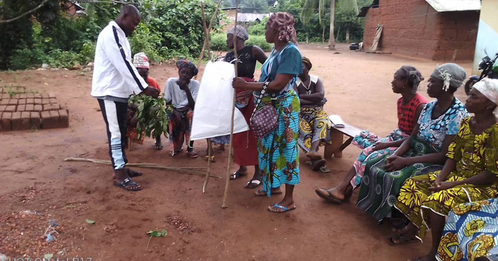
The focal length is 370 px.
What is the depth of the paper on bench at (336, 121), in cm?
470.7
